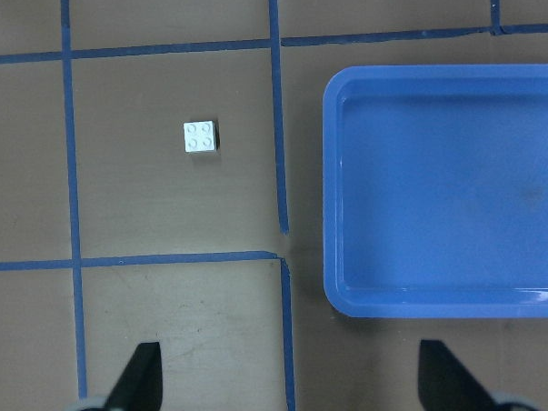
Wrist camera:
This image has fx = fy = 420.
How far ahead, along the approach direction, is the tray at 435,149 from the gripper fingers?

31.9 centimeters

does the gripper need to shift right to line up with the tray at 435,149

yes

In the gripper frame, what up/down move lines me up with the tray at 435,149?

up: 7.4 centimeters

